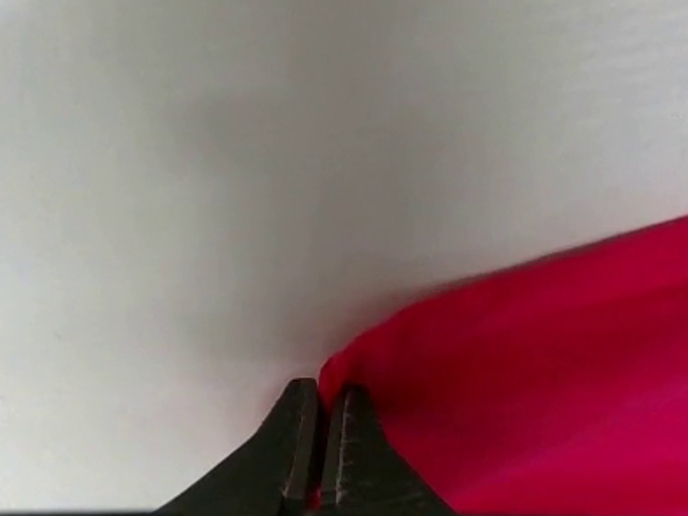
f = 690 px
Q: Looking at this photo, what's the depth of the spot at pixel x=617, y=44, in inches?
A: 3.9 in.
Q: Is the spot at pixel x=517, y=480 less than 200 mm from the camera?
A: Yes.
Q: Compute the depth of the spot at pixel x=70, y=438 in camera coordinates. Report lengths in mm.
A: 197 mm.
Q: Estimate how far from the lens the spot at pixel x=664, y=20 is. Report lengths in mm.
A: 95 mm.
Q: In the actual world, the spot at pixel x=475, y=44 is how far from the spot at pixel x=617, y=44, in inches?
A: 0.8 in.
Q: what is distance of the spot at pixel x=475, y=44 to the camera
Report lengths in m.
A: 0.100 m.
